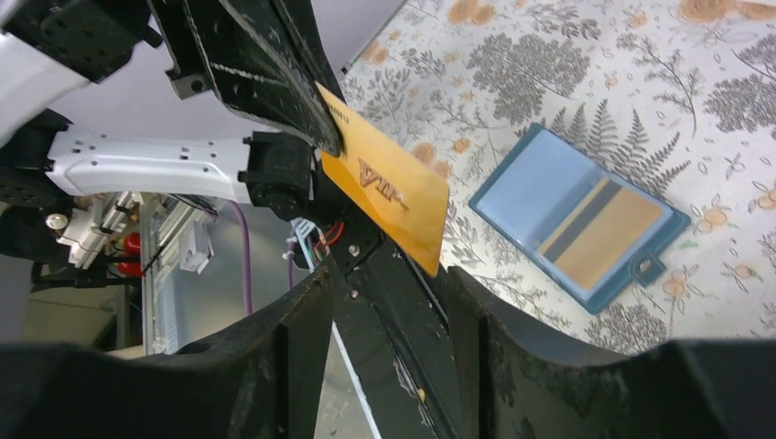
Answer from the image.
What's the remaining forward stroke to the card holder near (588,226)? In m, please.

0.130 m

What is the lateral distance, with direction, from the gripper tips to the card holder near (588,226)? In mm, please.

right 167 mm

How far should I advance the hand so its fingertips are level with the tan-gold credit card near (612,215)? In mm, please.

132 mm

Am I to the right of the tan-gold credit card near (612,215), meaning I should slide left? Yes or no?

no

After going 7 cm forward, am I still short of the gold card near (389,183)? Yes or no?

no

